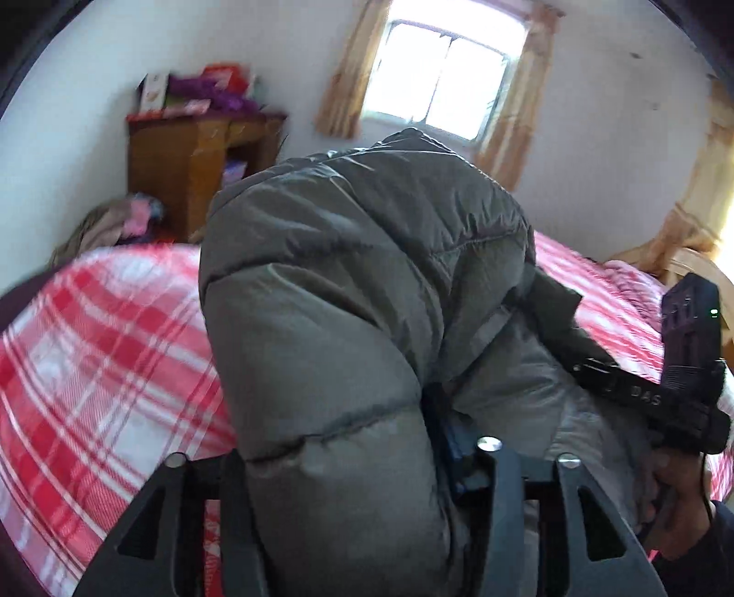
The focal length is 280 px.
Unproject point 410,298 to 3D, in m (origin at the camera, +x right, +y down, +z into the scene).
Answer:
(0.015, -0.007, 0.107)

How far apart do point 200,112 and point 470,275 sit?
4.763 feet

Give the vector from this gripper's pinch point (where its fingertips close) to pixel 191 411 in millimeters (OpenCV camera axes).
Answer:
(-118, 28, 20)

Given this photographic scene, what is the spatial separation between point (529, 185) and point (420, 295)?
2.398m

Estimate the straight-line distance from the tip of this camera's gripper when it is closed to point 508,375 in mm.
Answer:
78

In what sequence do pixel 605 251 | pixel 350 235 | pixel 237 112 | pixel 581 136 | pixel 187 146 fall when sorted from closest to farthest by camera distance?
1. pixel 350 235
2. pixel 187 146
3. pixel 237 112
4. pixel 581 136
5. pixel 605 251

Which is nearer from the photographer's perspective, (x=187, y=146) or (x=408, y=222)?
(x=408, y=222)

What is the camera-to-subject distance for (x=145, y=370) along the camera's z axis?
0.520 feet

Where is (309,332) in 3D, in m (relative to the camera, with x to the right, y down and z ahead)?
(-0.018, 0.005, 0.082)

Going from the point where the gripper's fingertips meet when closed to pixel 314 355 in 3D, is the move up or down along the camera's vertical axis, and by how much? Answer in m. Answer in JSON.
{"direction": "up", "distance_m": 0.023}

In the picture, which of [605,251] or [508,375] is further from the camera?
[605,251]

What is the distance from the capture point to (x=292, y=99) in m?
1.669

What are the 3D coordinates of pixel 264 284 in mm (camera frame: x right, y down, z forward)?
(-35, -10, 86)

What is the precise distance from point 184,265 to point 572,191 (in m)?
2.659

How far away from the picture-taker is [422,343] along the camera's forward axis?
0.351 feet

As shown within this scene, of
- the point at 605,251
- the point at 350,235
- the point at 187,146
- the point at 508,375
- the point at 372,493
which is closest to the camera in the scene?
the point at 372,493

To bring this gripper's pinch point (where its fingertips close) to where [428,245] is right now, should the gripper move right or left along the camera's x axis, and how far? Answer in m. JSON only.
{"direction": "right", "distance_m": 0.024}

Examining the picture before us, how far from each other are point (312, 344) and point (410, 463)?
44 mm

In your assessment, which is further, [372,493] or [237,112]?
[237,112]

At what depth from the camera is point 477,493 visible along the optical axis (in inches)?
2.41

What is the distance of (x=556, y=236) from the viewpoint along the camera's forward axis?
6.649ft

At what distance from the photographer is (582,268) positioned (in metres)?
0.999

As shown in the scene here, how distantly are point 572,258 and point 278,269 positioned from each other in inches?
57.71

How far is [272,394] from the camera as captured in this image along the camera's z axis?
72mm

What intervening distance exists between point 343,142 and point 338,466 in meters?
2.278

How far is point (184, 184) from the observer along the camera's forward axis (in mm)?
1039

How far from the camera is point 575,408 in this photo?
0.436 ft
